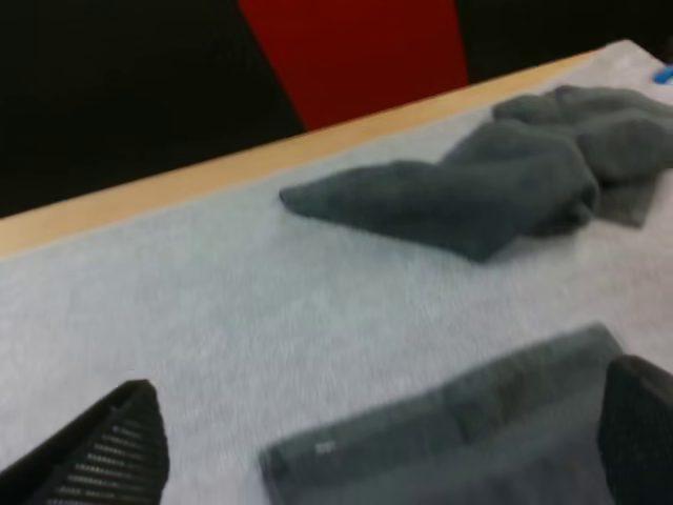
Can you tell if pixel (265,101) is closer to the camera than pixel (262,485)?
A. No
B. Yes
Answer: A. No
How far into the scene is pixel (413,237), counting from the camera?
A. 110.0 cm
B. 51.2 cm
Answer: B. 51.2 cm
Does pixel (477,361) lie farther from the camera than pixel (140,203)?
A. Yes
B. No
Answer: B. No
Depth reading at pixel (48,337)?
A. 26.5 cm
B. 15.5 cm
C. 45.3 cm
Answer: C. 45.3 cm
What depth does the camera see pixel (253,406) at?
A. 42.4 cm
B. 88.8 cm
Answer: A. 42.4 cm
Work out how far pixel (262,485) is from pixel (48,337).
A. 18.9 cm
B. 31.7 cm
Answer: A. 18.9 cm
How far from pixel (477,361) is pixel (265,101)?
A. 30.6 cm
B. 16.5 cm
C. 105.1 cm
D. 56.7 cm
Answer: D. 56.7 cm
